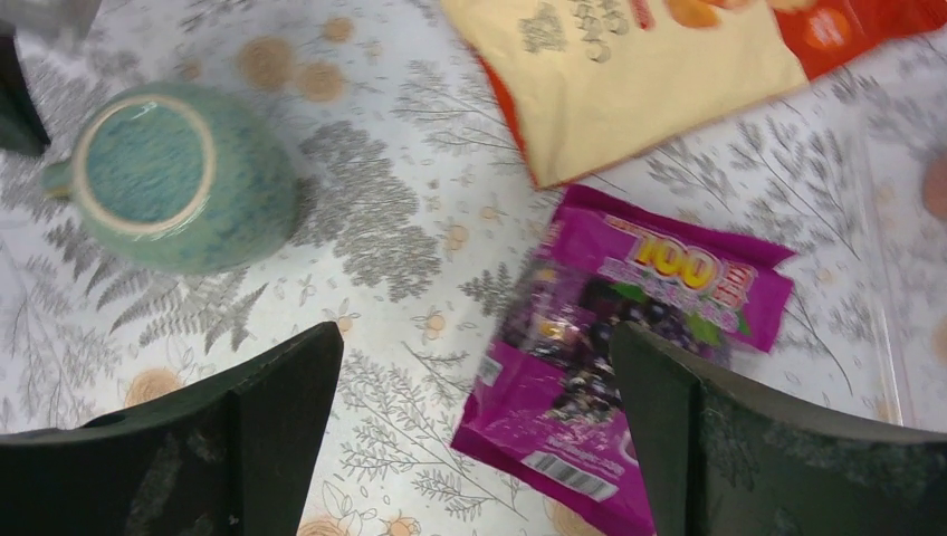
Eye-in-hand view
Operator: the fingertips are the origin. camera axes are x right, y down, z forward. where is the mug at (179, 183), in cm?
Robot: (-14.9, -6.3, 9.1)
